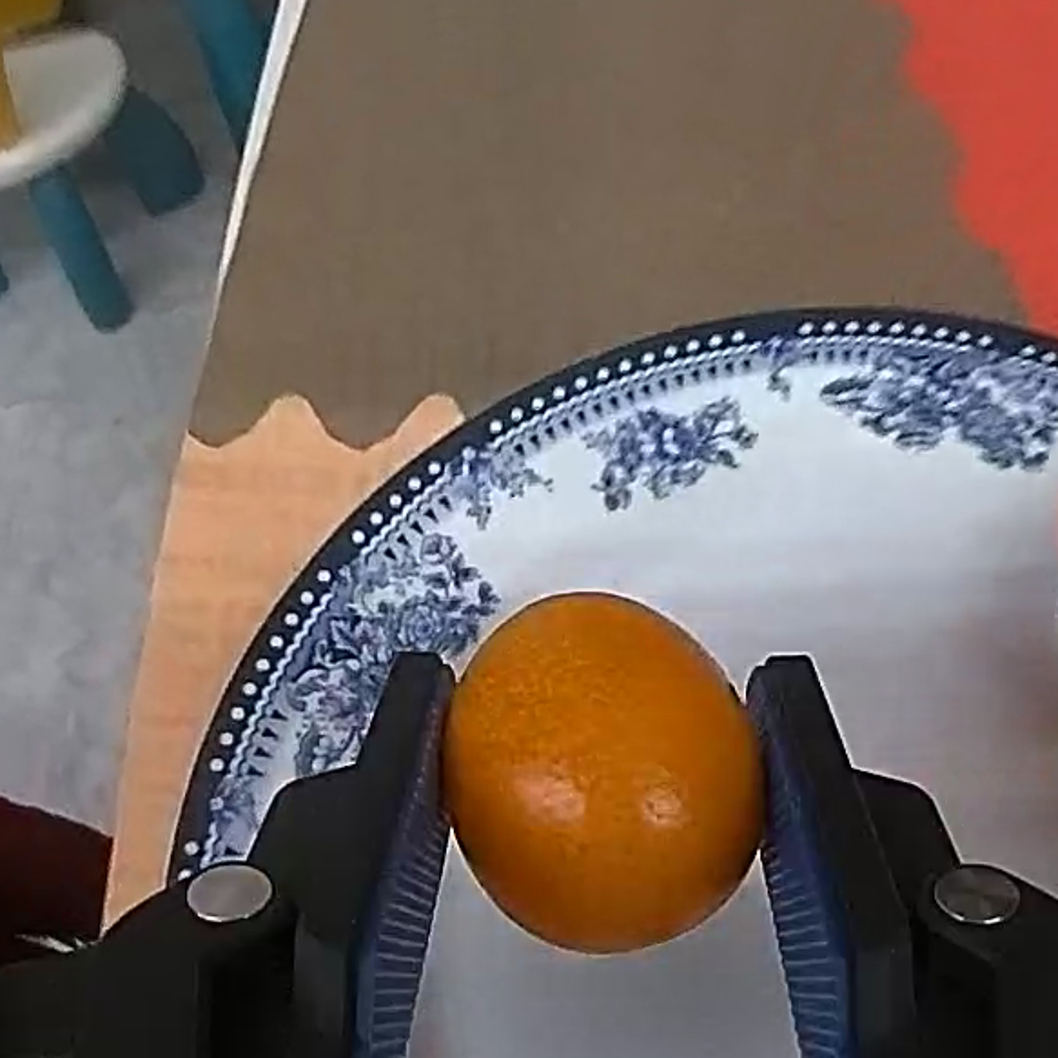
**Question:** Do you think the small orange seen at x=597, y=746 is too wide for the gripper fingers if they open to 2cm?
**Answer:** yes

**Question:** Taking the small orange seen at x=597, y=746 as the fixed target, in which direction, right or left, must the plate seen at x=841, y=485 travel within the frame?
**Answer:** left

**Question:** Depth check: is the small orange seen at x=597, y=746 closer to or farther from the camera than the plate seen at x=841, y=485 is? Answer closer or farther.
**Answer:** closer

**Question:** Which direction on screen, down or up, brings the plate seen at x=841, y=485 to the small orange seen at x=597, y=746?
**Answer:** down

